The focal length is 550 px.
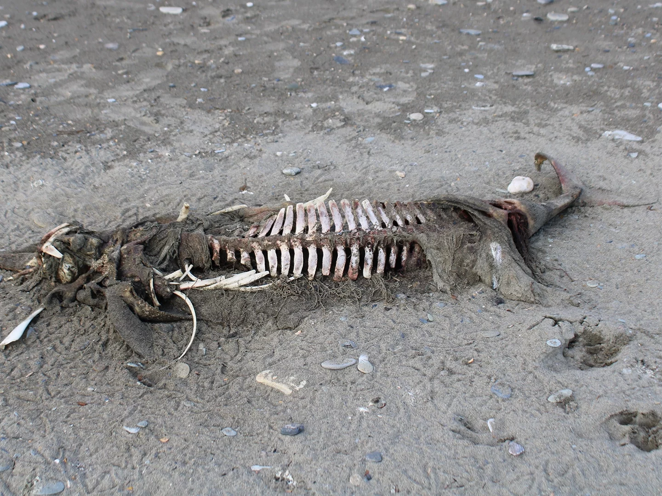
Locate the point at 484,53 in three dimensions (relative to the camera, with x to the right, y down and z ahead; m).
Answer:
(1.72, -2.18, 6.21)

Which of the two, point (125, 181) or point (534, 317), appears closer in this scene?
point (534, 317)

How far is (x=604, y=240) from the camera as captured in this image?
3832 millimetres

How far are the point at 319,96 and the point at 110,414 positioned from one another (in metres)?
3.87

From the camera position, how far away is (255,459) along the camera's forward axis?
2340 mm

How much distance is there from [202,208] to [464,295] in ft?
6.61

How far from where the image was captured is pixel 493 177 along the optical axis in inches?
177

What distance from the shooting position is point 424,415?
253cm

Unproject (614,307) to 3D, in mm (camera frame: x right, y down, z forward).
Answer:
(1602, 339, 3160)

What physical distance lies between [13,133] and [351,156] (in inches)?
120

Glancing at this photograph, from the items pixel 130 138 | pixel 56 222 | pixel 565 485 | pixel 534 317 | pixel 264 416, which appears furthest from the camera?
pixel 130 138

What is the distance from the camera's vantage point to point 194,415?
256 centimetres

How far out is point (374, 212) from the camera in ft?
12.1

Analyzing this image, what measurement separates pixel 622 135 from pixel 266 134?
3160 mm

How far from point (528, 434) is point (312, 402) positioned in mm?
973

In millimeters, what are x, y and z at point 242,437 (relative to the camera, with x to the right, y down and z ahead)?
(-398, 856, 2453)

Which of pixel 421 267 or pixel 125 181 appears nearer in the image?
pixel 421 267

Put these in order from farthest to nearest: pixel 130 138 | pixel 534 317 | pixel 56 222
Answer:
pixel 130 138 > pixel 56 222 > pixel 534 317

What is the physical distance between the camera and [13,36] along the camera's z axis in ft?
20.5

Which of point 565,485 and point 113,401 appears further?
point 113,401

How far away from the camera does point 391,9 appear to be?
702 centimetres

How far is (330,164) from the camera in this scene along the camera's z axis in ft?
15.3

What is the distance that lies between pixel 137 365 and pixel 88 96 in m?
3.57
